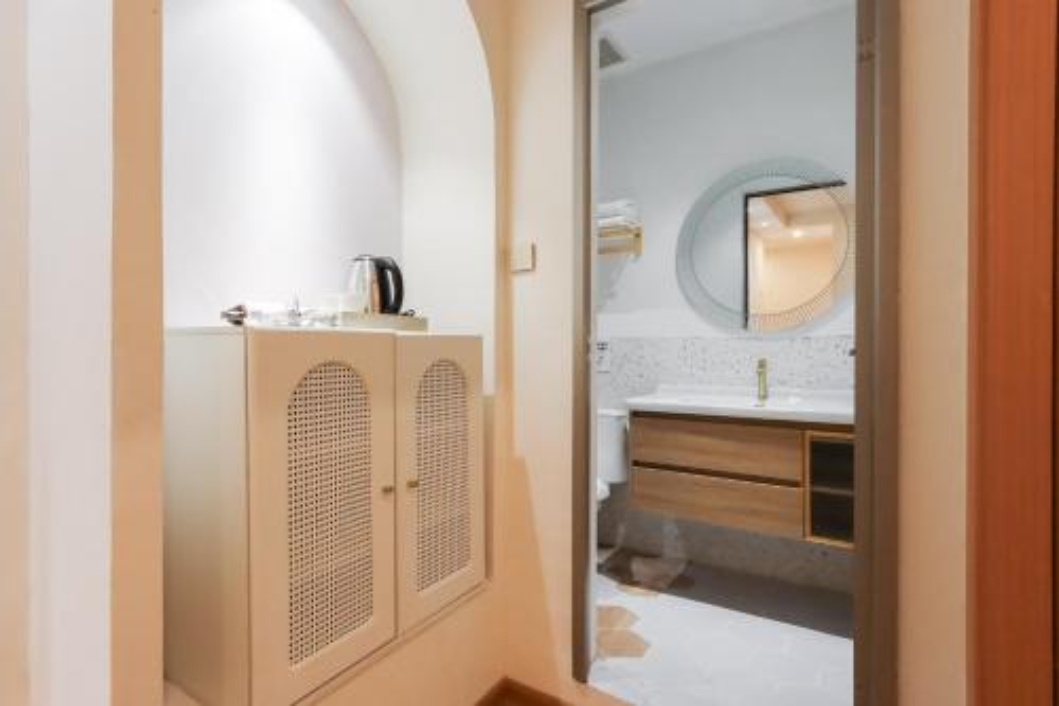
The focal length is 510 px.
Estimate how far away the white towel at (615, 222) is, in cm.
276.9
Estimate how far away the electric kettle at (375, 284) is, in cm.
149.9
